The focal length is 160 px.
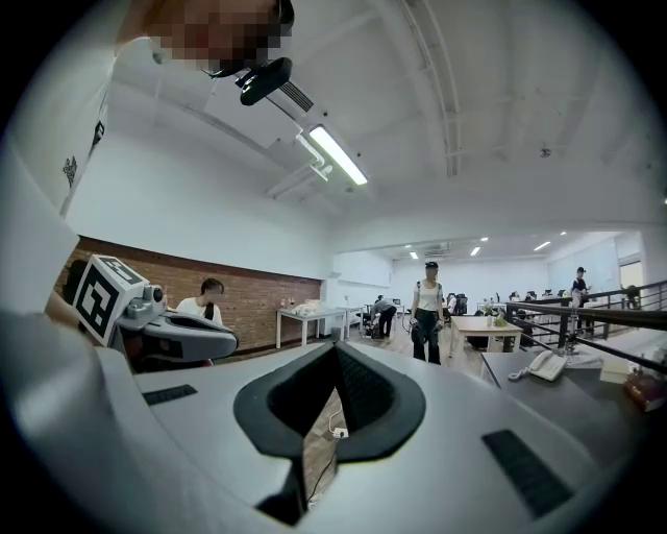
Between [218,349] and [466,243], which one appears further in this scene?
[466,243]

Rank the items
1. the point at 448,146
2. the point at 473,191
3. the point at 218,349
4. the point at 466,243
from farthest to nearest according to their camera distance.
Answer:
1. the point at 466,243
2. the point at 473,191
3. the point at 448,146
4. the point at 218,349

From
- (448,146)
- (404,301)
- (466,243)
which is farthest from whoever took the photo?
(404,301)

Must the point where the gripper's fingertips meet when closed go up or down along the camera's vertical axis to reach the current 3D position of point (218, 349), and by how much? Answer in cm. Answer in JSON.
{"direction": "down", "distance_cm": 4.4}

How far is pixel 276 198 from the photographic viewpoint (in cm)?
269.7

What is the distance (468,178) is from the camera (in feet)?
7.474

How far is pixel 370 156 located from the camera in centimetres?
240.6

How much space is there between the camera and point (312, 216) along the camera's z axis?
354.7cm

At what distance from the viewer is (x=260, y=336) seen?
2.502m

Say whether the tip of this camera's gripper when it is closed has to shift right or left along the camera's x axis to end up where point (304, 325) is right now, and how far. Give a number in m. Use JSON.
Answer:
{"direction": "left", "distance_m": 0.484}

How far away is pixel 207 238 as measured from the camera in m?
1.840

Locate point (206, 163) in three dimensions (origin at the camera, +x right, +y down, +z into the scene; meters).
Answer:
(-1.940, -1.535, 1.712)

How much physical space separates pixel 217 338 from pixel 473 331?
228.3cm

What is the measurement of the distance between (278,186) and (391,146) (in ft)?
6.435

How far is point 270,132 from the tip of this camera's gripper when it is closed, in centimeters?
210.9

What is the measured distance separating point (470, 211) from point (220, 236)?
421.6 cm

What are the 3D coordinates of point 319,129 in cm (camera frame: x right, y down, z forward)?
(-18.3, -150.8, 142.5)

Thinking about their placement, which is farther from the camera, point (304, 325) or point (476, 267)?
point (476, 267)

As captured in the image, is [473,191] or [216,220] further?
[473,191]

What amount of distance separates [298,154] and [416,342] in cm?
340.5

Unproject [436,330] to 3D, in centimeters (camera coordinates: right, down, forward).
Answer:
(141.0, 91.4, 189.7)

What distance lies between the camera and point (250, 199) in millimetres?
2363

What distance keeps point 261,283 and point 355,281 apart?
10.603 ft

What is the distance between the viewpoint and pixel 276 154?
7.017 ft

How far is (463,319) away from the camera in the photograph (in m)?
2.104

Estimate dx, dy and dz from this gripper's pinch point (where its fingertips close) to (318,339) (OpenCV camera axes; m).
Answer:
(-0.404, 1.697, 3.369)

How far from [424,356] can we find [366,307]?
3.384 metres
